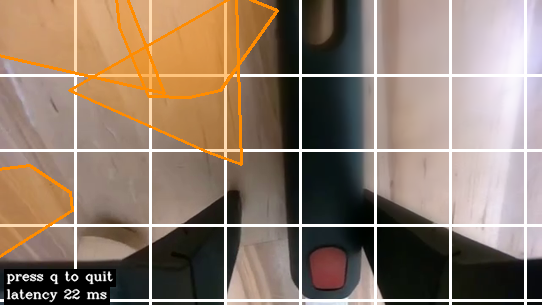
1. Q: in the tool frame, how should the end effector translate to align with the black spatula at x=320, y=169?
0.2 centimeters to the right, then 2.3 centimeters up
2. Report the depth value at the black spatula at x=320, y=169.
8.1 centimeters
